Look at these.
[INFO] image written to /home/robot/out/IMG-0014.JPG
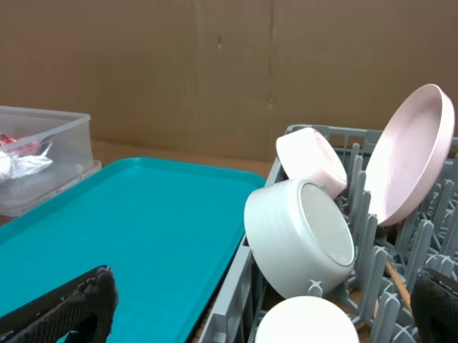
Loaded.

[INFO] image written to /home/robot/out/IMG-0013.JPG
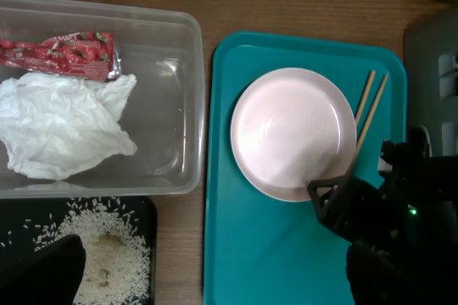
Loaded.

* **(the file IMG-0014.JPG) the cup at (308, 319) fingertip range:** 4 in
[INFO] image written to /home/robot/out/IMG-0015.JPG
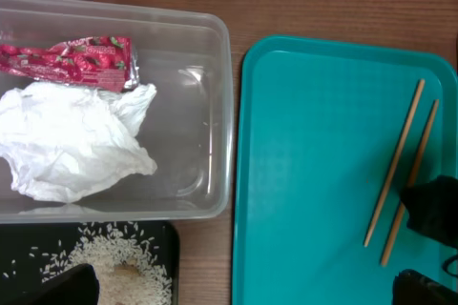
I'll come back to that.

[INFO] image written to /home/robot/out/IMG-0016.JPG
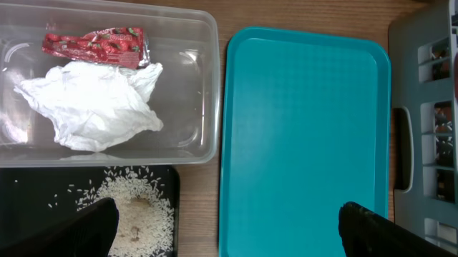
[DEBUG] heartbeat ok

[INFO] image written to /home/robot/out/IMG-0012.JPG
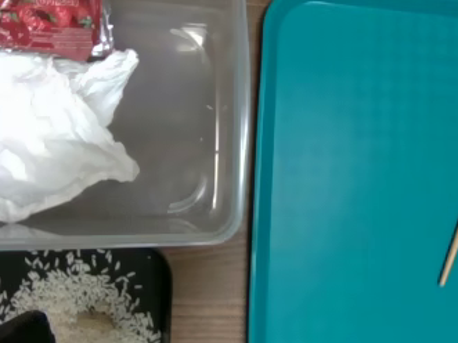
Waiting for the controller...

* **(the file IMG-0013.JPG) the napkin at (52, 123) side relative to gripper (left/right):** Left
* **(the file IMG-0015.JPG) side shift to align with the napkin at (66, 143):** Left: 7 in
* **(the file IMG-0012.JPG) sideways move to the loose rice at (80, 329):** Left: 6 in
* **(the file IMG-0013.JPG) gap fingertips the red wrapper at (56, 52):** 13 in
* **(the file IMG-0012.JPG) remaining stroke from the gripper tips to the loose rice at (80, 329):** 8 in
